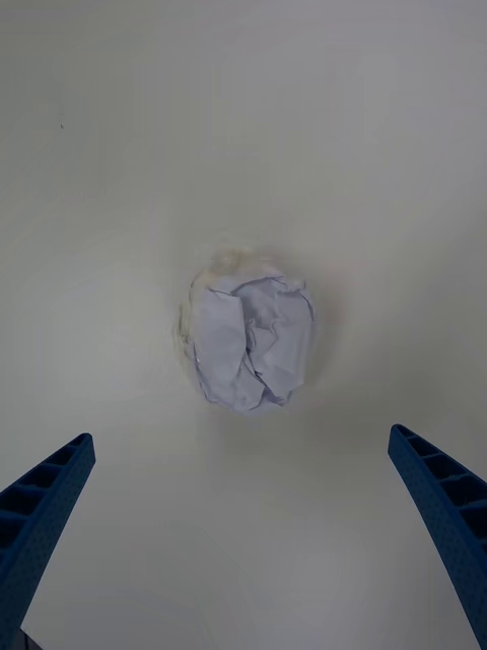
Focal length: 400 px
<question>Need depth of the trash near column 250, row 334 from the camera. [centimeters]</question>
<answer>Around 16.3 cm.</answer>
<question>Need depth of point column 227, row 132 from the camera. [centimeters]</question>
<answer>Around 23.8 cm.</answer>
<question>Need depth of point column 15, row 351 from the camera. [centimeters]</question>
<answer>Around 23.8 cm.</answer>
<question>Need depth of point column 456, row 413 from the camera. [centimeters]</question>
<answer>Around 23.1 cm.</answer>
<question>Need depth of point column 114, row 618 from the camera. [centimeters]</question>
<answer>Around 23.3 cm.</answer>
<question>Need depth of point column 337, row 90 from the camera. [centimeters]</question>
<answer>Around 23.7 cm.</answer>
